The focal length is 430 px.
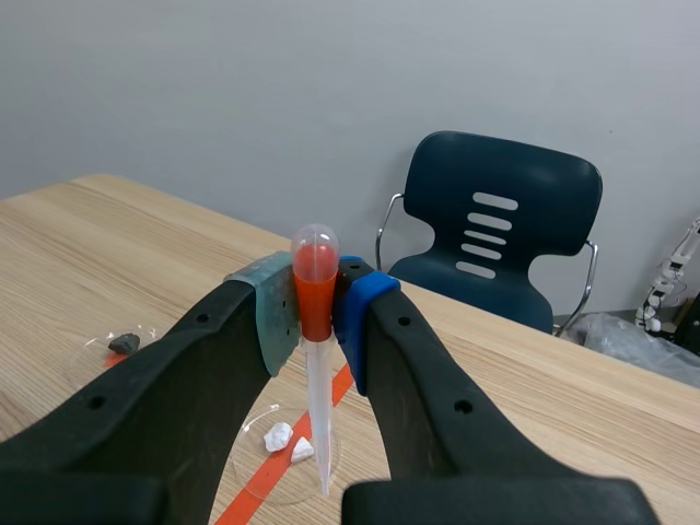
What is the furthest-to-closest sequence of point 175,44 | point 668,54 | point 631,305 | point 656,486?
point 631,305 → point 668,54 → point 175,44 → point 656,486

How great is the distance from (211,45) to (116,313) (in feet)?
2.313

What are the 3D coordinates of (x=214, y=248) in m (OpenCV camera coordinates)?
(-0.209, -0.017, 0.630)

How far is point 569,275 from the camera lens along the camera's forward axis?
1472 millimetres

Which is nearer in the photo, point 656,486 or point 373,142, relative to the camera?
point 656,486

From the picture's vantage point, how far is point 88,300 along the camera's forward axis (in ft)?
1.671

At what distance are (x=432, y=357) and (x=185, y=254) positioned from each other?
0.594 metres

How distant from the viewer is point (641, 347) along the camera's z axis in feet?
4.880

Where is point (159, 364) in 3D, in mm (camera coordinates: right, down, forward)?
(-32, 17, 68)

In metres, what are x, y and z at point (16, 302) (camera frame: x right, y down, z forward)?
(-0.400, 0.049, 0.496)

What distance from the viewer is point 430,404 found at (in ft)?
0.210

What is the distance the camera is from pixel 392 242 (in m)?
1.276

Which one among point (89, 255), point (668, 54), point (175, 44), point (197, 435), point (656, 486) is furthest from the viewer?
point (668, 54)

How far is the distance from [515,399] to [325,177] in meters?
0.843

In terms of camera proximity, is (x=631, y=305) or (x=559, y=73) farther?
(x=631, y=305)

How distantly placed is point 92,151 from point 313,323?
3.910 feet

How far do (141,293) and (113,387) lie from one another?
1.713 ft

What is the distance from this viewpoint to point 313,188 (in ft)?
3.859

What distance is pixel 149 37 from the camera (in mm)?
923

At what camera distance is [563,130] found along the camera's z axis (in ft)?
3.732

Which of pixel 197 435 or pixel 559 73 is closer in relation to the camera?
pixel 197 435

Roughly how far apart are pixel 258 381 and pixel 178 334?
28 millimetres

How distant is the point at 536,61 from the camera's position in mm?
1027
